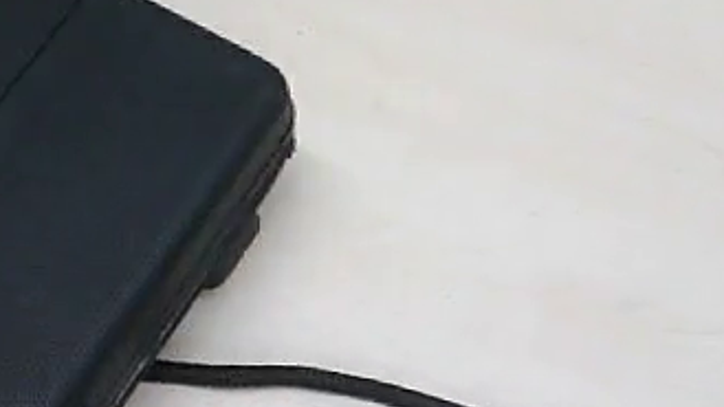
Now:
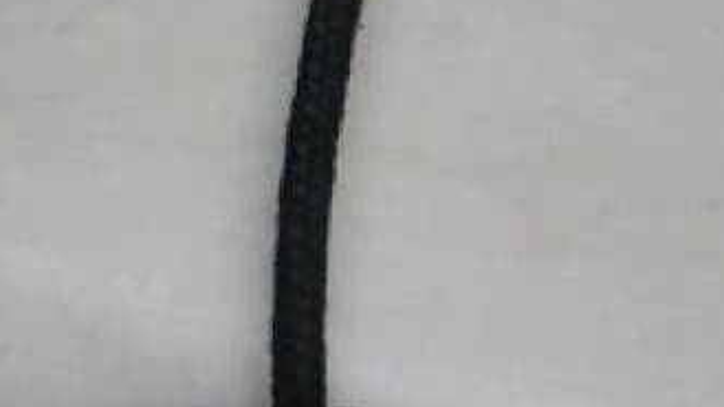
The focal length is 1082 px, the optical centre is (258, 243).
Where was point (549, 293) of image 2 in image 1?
[554, 352]
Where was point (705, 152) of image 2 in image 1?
[617, 304]
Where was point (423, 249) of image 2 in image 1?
[507, 333]
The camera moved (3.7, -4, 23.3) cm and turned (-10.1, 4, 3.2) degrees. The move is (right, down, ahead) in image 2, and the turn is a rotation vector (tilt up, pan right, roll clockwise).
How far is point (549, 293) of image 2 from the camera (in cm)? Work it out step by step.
Same point in image 1: (554, 352)
Lens distortion: small
Without the rotation = (554, 352) rotated by (10.1, -4, -3.2) degrees = (474, 146)
Shift in y = 146 − 293 = -147 px
Pixels from centre = 146 − 243 = -97 px
Depth = (focal length × move down − pixels from centre × move ahead) / shift = (1082 × (-4) − (-97) × 23.3) / (-147) = (-4328 − (-2260.1)) / (-147) = -2067.9 / (-147) = 14.1 cm
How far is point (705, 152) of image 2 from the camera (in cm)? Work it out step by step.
Same point in image 1: (617, 304)
Lens distortion: small
Without the rotation = (617, 304) rotated by (10.1, -4, -3.2) degrees = (535, 95)
Shift in x = 535 − 705 = -170 px
Pixels from centre = 535 − 258 = 277 px
Depth = (focal length × move right − pixels from centre × move ahead) / shift = (1082 × 3.7 − 277 × 23.3) / (-170) = (4003.4 − 6454.1) / (-170) = -2450.7 / (-170) = 14.4 cm
